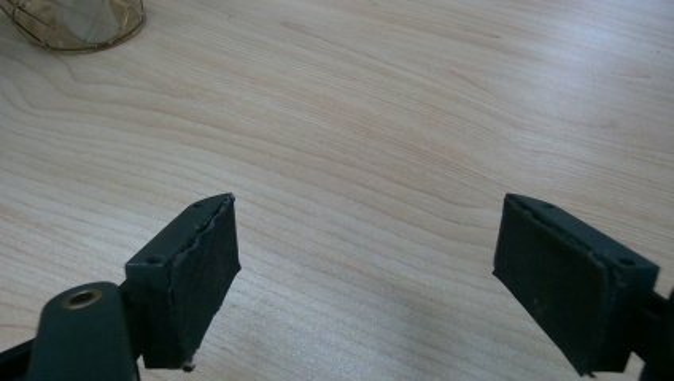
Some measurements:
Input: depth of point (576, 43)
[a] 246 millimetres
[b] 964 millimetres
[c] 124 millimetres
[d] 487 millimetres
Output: [a]
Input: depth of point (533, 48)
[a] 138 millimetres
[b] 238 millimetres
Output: [b]
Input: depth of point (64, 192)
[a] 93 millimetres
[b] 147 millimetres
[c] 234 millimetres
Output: [b]
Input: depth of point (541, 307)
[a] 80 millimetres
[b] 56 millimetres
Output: [a]
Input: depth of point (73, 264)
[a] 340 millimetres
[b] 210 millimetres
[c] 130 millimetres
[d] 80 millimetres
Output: [c]
